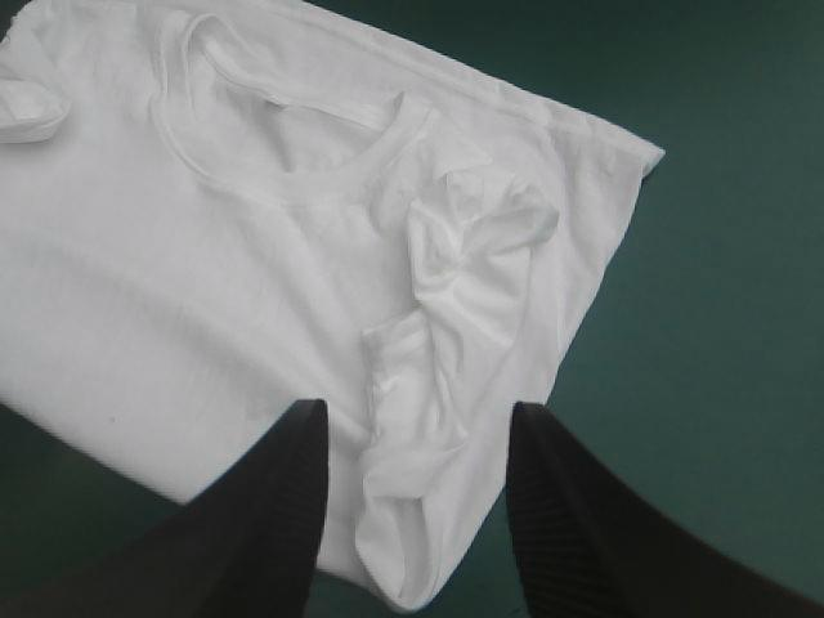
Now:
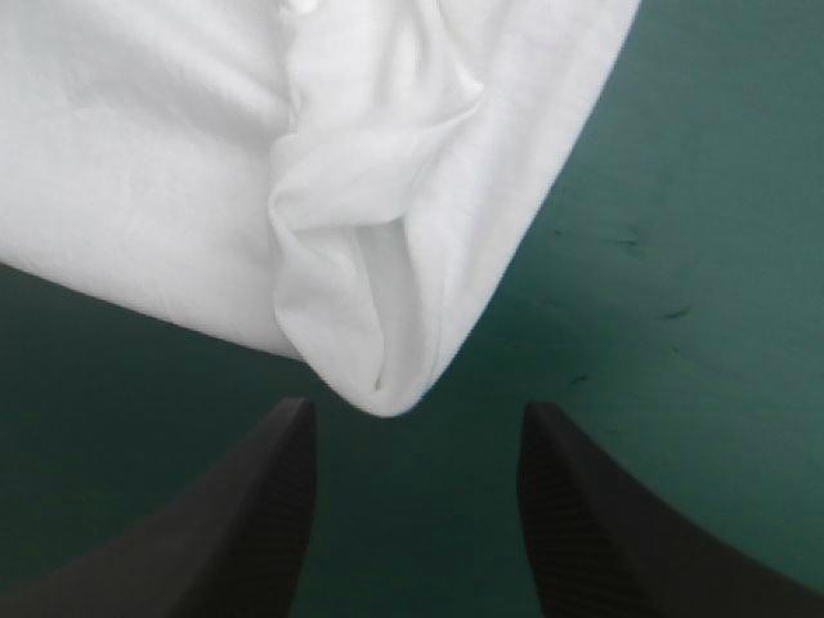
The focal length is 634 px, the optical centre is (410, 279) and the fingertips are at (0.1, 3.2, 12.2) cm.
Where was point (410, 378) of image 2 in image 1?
[419, 592]
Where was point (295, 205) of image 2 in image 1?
[375, 483]
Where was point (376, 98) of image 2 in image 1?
[418, 434]
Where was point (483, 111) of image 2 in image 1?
[467, 446]
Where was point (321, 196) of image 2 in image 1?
[387, 480]
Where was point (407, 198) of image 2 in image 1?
[427, 487]
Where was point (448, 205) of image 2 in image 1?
[446, 494]
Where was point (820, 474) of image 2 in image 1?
out of view
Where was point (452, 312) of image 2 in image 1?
[446, 555]
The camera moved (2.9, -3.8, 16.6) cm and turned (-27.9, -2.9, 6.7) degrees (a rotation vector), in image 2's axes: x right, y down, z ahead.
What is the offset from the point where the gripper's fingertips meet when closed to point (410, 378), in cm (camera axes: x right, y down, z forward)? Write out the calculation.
Match in image 1: (419, 592)
Lens distortion: small
Corrected for the turn = (419, 592) rotated by (27.9, 2.9, -6.7) degrees = (465, 257)
Parallax in y = 257 − 378 = -121 px
Pixels from centre = 257 − 279 = -22 px
Depth = (focal length × move down − pixels from centre × move ahead) ÷ parallax = (634 × (-3.8) − (-22) × 16.6) ÷ (-121) = (-2409.2 − (-365.2)) ÷ (-121) = -2044 ÷ (-121) = 16.9 cm
Right of the camera = (x − centre x) × depth ÷ focal length = (410 − 410) × 16.9 ÷ 634 = 0.0 cm
Down from the camera = (y − centre y) × depth ÷ focal length = (378 − 279) × 16.9 ÷ 634 = 2.6 cm
Offset = (right, down, depth) − fingertips = (0.0, 2.6, 16.9) − (0.1, 3.2, 12.2) = (-0.1, -0.6, 4.7) cm
Between the fingers? no
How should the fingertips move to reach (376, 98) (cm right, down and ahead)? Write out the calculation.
Match in image 1: (418, 434)
Lens distortion: small
Corrected for the turn = (418, 434) rotated by (27.9, 2.9, -6.7) degrees = (450, 116)
Parallax in x = 450 − 376 = 74 px
Pixels from centre = 450 − 410 = 40 px
Depth = (focal length × move right − pixels from centre × move ahead) ÷ parallax = (634 × 2.9 − 40 × 16.6) ÷ 74 = (1838.6 − 664) ÷ 74 = 1174.6 ÷ 74 = 15.9 cm
Right of the camera = (x − centre x) × depth ÷ focal length = (376 − 410) × 15.9 ÷ 634 = -0.9 cm
Down from the camera = (y − centre y) × depth ÷ focal length = (98 − 279) × 15.9 ÷ 634 = -4.5 cm
Offset = (right, down, depth) − fingertips = (-0.9, -4.5, 15.9) − (0.1, 3.2, 12.2) = (-1.0, -7.7, 3.7) cm
Between the fingers? no
